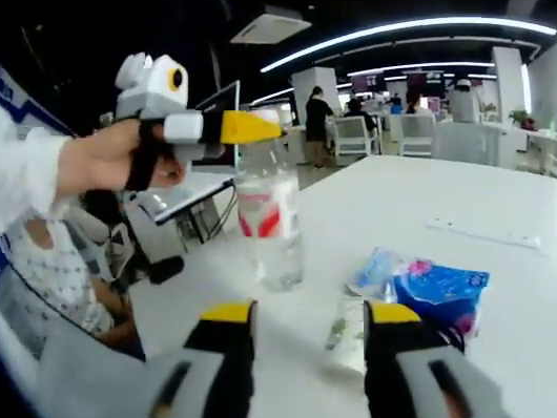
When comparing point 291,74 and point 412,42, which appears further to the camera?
point 291,74

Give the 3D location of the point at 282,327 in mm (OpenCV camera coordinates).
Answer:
(1, 171, 287)

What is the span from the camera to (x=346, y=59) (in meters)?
4.996

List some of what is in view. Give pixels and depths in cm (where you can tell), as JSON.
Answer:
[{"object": "blue snack packet", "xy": [435, 289], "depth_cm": 21.4}, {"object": "seated person", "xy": [55, 266]}, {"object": "clear wrapper", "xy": [347, 329]}, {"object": "thin white strip", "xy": [486, 232], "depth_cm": 31.0}, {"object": "white table", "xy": [549, 308]}]

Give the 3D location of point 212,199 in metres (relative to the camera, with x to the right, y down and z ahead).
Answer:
(-0.616, -0.091, 1.997)

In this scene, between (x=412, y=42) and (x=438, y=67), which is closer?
(x=412, y=42)

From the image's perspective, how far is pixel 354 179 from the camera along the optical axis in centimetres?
78.5

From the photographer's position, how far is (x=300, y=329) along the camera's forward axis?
275 mm

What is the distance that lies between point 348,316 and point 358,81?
3795mm

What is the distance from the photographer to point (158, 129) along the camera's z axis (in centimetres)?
16.5

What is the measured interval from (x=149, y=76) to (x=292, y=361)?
35.9 cm

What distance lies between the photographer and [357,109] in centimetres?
257.6

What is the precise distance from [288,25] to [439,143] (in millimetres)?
2790

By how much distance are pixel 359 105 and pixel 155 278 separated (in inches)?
116.04

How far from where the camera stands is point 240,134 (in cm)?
17.1

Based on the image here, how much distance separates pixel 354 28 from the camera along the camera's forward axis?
2.867m

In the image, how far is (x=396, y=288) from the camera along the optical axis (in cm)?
24.5

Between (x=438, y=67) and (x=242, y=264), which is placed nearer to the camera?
(x=242, y=264)
